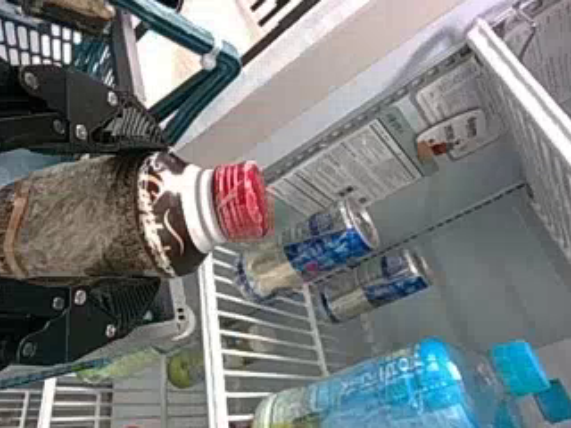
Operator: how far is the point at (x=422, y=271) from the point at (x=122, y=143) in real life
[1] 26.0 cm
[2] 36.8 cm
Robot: 2
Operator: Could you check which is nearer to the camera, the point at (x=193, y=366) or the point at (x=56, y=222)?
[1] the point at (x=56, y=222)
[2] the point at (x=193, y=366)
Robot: 1
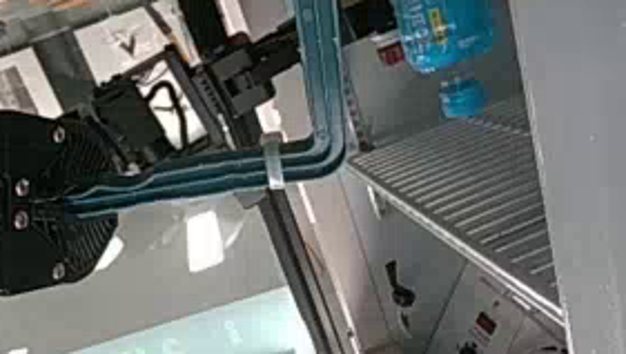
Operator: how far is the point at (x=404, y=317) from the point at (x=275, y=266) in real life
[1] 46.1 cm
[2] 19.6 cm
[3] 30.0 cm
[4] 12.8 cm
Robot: 2
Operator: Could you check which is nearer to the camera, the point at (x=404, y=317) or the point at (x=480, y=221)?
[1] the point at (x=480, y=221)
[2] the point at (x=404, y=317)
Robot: 1
